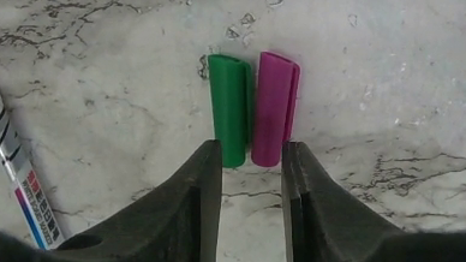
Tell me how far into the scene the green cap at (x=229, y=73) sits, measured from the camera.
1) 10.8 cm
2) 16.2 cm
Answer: 2) 16.2 cm
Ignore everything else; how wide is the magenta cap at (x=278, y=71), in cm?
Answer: 1.4 cm.
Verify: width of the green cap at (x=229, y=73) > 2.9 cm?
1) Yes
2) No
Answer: 2) No
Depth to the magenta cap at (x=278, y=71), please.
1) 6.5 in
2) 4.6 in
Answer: 1) 6.5 in
